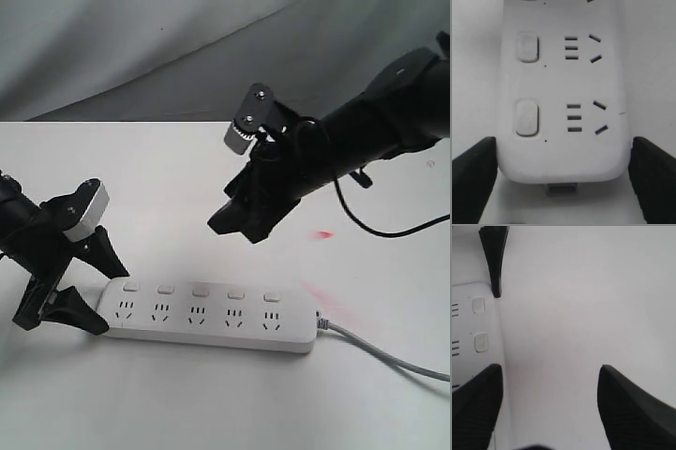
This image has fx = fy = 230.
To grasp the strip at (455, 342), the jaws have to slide left.
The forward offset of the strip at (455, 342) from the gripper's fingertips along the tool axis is 10.2 centimeters.
